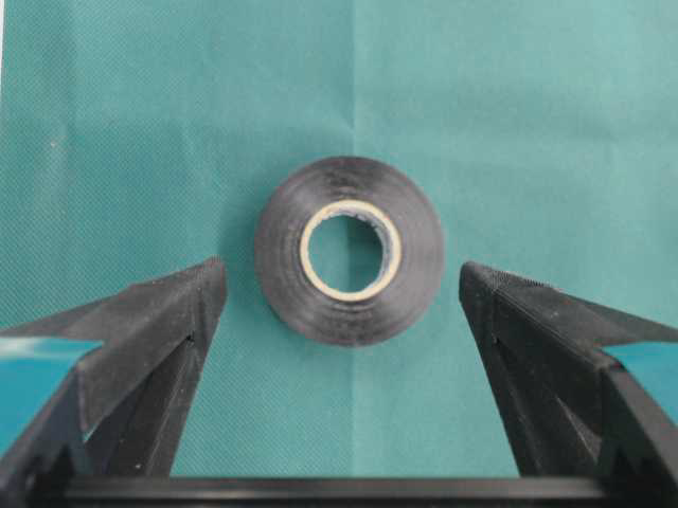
Q1. What distance is the spot at pixel (x=337, y=212) from the camera at? A rough figure will do. Use a full sentence.
A1. Relative to the camera, the spot at pixel (x=337, y=212) sits at a depth of 10in.

Q2. What distance separates the spot at pixel (x=65, y=18) from the camera? A rough figure will do. Use a full sentence.
A2. In this image, the depth of the spot at pixel (x=65, y=18) is roughly 10in.

Q3. I'd like the distance from the camera to the black roll located at (x=350, y=251). A rough figure will do. Use a full sentence.
A3. The distance from the camera to the black roll located at (x=350, y=251) is 10in.

